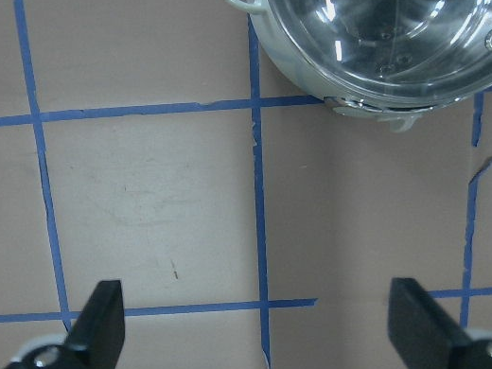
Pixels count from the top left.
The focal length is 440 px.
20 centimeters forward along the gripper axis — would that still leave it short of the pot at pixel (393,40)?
yes
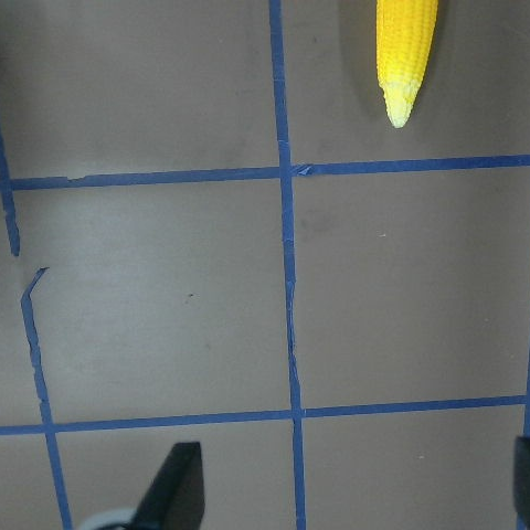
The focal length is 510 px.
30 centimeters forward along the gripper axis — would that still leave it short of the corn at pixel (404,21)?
no
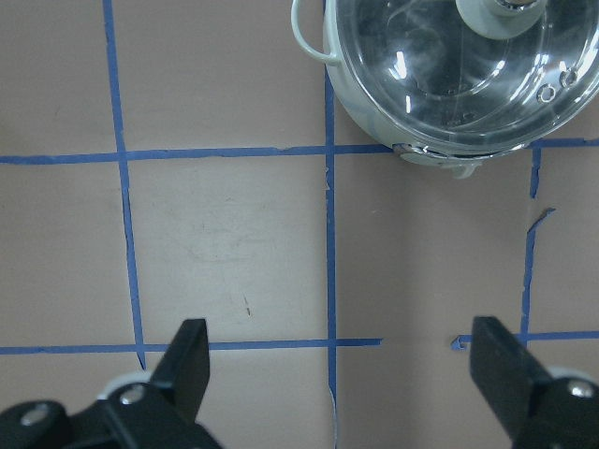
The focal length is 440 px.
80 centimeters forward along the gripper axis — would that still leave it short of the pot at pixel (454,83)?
no
